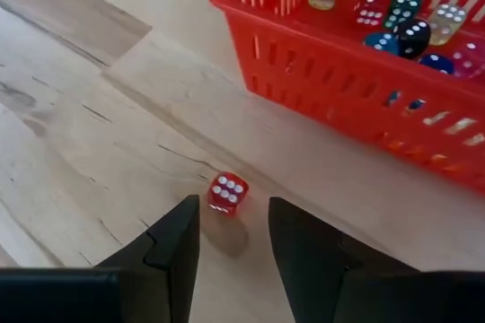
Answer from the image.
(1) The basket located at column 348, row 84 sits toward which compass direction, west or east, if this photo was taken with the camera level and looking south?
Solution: west
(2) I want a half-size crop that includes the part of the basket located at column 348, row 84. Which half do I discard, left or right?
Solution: left
